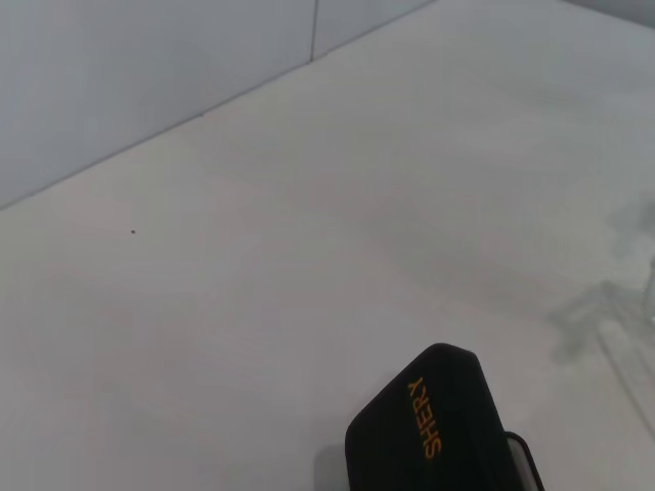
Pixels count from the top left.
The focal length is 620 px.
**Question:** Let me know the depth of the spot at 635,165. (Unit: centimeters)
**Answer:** Roughly 49.2 centimeters.

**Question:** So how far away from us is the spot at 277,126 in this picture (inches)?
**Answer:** Roughly 19.0 inches.

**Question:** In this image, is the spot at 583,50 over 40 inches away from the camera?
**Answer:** No.

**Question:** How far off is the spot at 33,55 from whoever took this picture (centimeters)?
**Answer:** Roughly 33.8 centimeters.

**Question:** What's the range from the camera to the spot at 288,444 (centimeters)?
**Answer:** Roughly 27.4 centimeters.

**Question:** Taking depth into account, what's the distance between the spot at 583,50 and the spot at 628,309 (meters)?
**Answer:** Roughly 0.401 meters.

